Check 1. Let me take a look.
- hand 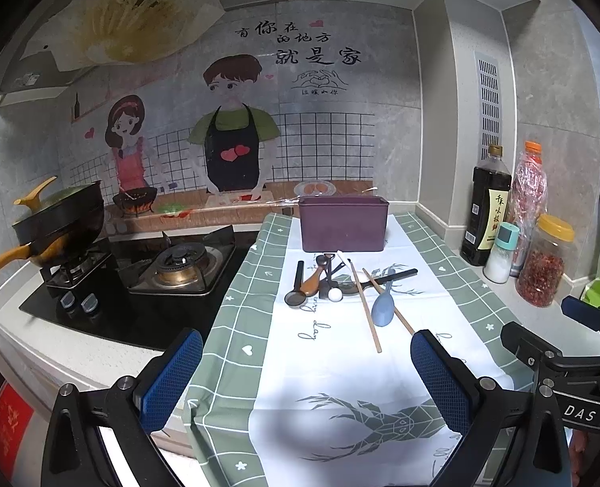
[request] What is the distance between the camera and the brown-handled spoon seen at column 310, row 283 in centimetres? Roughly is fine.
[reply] About 42 cm from the camera.
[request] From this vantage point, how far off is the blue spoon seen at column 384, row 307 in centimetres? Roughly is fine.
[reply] Approximately 34 cm.
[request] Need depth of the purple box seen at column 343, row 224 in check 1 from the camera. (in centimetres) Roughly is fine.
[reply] Its depth is about 51 cm.
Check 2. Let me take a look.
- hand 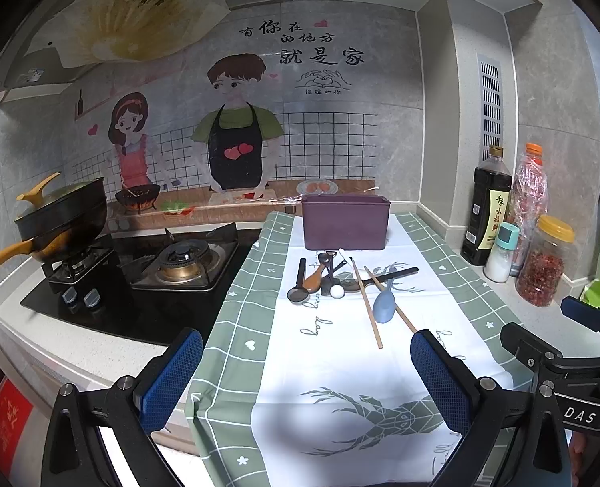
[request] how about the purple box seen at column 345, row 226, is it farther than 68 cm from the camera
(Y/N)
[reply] N
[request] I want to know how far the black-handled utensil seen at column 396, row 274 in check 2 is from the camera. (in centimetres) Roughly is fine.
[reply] Roughly 43 cm from the viewpoint.
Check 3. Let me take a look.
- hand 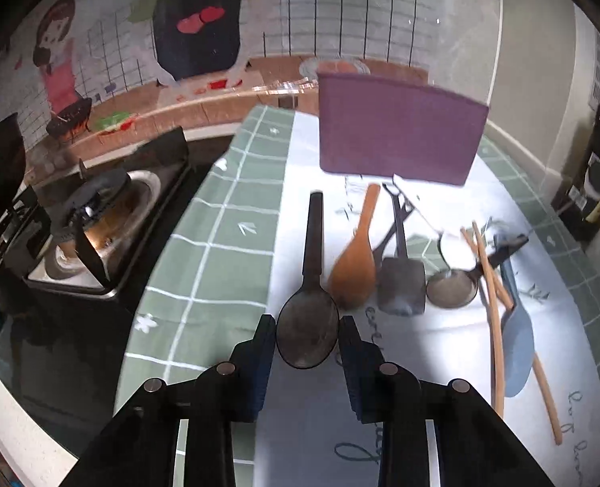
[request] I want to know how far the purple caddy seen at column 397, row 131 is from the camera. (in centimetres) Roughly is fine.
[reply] I'd estimate 21 cm.
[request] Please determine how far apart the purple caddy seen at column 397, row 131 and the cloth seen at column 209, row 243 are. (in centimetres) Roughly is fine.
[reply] Straight line: 20 cm.
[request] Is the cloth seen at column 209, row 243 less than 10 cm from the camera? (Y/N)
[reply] N
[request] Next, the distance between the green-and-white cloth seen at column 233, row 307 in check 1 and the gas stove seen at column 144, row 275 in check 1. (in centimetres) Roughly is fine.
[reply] Around 27 cm, point to point.
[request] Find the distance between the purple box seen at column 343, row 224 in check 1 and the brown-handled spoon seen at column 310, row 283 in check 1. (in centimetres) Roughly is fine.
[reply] Just about 16 cm.
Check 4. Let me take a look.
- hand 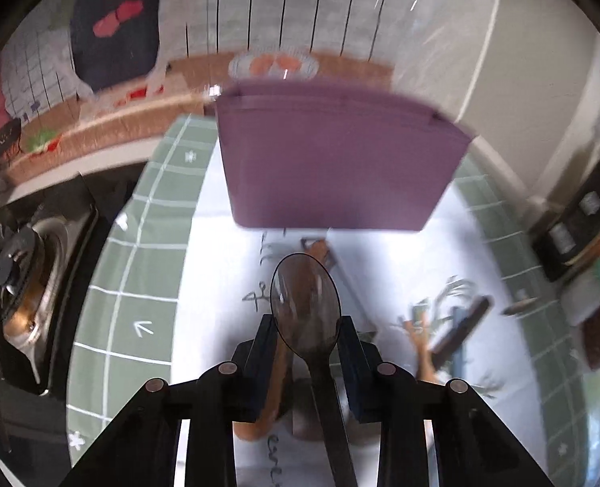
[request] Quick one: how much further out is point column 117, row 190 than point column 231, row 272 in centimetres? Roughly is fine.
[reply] Roughly 4 cm.
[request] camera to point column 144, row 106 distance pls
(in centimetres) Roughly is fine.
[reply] 27 cm.
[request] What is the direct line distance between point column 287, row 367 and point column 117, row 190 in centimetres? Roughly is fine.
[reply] Approximately 26 cm.
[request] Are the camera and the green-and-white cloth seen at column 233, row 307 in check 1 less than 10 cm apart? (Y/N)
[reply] N
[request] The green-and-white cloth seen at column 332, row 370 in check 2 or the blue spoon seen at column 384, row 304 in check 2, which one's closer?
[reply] Pretty sure it's the green-and-white cloth.
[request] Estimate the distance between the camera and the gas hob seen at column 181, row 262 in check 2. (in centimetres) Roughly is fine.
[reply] Maybe 45 cm.
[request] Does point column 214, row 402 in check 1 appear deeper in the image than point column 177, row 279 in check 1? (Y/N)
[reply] N
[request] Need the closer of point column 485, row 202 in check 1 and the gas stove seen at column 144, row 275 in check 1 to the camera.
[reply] Looks like point column 485, row 202 in check 1.
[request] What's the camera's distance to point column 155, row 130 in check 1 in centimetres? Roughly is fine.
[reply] Point column 155, row 130 in check 1 sits about 62 cm away.
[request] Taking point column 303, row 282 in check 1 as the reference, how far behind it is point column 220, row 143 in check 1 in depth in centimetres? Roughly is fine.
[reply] Depth difference is 20 cm.
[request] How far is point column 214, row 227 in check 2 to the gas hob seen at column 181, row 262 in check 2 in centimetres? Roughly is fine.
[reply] It's about 27 cm.
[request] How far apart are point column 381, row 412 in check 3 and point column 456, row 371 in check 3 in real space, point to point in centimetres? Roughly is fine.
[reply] About 9 cm, straight-line.
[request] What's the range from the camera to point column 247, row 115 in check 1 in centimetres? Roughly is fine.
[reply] Looks like 61 cm.
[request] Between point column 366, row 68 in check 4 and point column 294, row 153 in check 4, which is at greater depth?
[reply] Point column 366, row 68 in check 4, I'd say.
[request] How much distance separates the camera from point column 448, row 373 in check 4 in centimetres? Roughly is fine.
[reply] Depth: 14 cm.
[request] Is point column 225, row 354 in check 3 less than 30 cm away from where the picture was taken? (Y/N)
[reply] Y
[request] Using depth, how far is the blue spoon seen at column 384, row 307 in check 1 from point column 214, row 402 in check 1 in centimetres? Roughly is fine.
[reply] They're about 27 cm apart.
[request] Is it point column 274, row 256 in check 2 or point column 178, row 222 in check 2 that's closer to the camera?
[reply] Pretty sure it's point column 274, row 256 in check 2.
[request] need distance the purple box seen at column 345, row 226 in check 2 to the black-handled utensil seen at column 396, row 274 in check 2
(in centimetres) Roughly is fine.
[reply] Around 15 cm, point to point.
